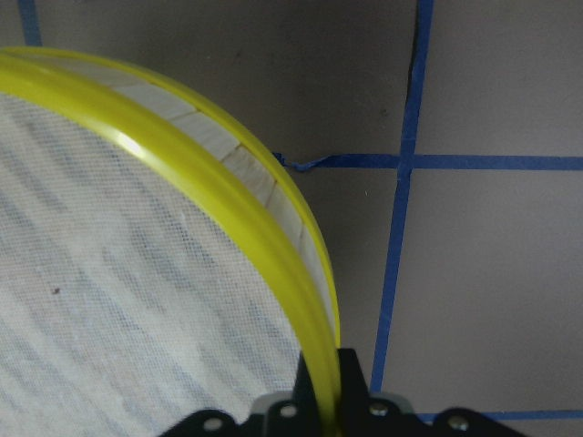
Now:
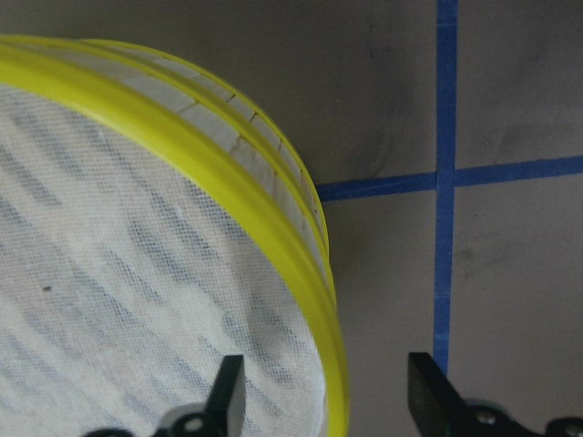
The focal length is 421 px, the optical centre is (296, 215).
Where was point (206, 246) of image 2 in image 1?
moved
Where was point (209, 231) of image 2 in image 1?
moved
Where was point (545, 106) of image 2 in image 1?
hidden
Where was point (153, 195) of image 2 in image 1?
moved
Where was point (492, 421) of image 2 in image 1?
on the gripper
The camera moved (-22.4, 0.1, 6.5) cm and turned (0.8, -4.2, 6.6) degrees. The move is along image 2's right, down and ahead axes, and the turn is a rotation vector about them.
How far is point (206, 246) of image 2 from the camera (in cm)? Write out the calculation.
Same point in image 1: it moved, so can't triangulate
Depth ≈ 14.4 cm
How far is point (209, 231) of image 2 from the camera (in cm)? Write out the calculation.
Same point in image 1: it moved, so can't triangulate
Depth ≈ 14.1 cm
